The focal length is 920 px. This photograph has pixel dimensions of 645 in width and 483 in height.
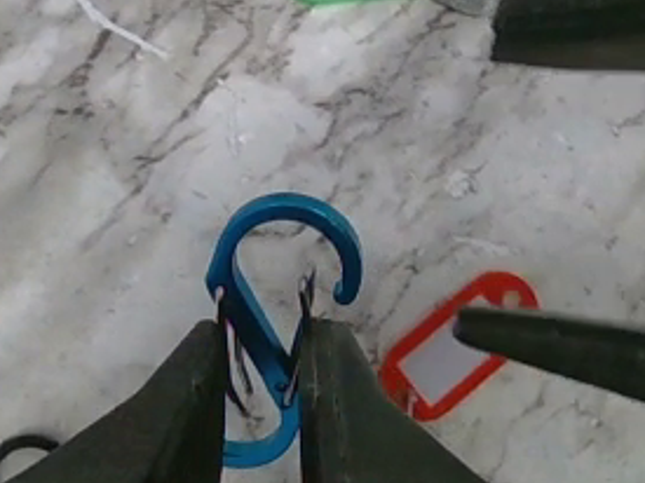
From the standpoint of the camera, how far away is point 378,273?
9.37 inches

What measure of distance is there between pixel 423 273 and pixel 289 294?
0.036 meters

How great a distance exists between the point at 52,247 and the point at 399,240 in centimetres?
8.7

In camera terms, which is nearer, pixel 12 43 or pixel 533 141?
pixel 12 43

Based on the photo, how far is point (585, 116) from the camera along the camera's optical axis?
254 millimetres

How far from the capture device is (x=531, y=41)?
124mm

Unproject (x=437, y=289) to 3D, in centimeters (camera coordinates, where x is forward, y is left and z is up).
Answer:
(24.1, -3.0, -1.2)

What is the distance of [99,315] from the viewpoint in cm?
22.1

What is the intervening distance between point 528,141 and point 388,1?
0.054 meters

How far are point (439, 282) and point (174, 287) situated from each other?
0.226 feet

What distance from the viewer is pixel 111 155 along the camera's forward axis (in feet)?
0.734

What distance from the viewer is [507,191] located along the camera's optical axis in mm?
247

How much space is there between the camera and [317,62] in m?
0.237

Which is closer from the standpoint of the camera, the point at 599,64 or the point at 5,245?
the point at 599,64

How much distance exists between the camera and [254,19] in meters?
0.233

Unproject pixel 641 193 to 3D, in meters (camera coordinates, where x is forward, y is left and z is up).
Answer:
(0.257, -0.089, 0.013)

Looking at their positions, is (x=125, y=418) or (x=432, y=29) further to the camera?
(x=432, y=29)
